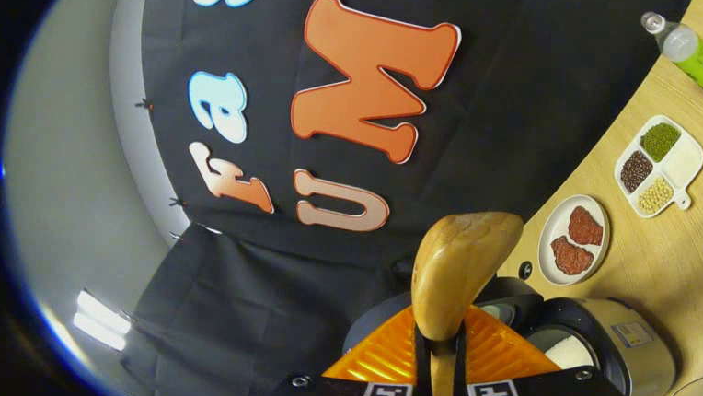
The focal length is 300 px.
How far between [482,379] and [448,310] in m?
0.033

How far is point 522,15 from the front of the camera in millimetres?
352

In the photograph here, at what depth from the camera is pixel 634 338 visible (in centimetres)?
16.0

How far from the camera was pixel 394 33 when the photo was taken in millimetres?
466

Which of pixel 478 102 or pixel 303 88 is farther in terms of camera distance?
pixel 303 88

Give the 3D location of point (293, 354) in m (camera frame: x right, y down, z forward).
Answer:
(-0.288, 0.725, 1.056)

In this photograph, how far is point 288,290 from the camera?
1218 mm

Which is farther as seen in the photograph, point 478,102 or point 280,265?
point 280,265

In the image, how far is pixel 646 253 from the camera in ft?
0.888

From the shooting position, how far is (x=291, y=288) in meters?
1.228

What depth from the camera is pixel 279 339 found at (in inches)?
42.76

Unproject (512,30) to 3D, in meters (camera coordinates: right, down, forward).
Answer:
(0.266, -0.337, 0.383)

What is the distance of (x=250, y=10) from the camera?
1.674ft

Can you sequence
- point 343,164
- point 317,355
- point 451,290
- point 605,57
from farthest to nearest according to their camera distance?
point 317,355
point 343,164
point 605,57
point 451,290

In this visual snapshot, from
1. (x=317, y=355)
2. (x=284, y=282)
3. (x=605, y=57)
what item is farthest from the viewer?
(x=284, y=282)

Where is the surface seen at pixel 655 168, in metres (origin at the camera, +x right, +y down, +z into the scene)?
(0.460, -0.038, 0.270)

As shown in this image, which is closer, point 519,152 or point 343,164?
point 519,152

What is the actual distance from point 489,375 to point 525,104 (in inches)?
22.77

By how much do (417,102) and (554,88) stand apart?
285 millimetres

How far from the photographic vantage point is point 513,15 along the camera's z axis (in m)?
0.360

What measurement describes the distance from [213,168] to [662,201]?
1156mm

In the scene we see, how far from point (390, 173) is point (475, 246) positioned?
0.652m

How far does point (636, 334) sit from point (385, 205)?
0.698 meters
